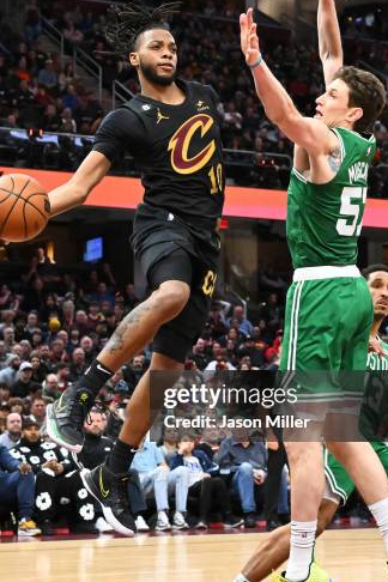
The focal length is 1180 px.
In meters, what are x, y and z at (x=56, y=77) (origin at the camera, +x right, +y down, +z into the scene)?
(-2.92, -4.55, 25.11)

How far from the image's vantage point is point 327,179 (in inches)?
214

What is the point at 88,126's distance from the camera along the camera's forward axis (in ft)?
76.4

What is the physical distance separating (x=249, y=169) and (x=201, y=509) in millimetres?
11183

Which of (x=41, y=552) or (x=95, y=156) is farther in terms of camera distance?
(x=41, y=552)

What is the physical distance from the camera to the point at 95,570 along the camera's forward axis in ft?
30.9

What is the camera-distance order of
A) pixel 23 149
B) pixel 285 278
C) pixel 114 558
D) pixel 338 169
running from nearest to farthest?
pixel 338 169 < pixel 114 558 < pixel 23 149 < pixel 285 278

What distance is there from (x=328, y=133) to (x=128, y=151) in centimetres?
123

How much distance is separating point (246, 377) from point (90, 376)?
35.6 feet

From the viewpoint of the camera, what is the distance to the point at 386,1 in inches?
1404

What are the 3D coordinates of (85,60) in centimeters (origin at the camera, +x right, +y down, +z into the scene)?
(-253, -538, 2751)

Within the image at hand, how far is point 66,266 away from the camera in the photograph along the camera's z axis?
81.2 feet

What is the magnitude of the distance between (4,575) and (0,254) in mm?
18072

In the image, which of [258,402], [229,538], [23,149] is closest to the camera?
[258,402]

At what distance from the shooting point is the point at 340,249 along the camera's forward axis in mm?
5617

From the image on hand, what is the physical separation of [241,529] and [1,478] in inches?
117

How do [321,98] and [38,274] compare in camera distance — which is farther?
[38,274]

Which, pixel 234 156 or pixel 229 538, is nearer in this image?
pixel 229 538

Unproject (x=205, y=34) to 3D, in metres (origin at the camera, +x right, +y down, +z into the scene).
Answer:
(0.29, -6.47, 29.66)

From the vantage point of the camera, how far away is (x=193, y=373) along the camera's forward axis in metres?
15.9

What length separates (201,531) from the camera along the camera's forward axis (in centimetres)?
1367

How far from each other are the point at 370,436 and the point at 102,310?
48.4ft

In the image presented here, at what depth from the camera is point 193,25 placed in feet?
97.7
